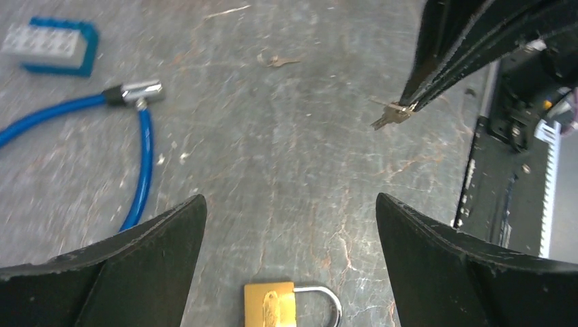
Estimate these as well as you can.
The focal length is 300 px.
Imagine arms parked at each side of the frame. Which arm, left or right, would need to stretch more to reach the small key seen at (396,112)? Left
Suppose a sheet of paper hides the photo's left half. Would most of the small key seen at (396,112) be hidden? No
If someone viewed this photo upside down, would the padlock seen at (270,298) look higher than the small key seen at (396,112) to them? Yes
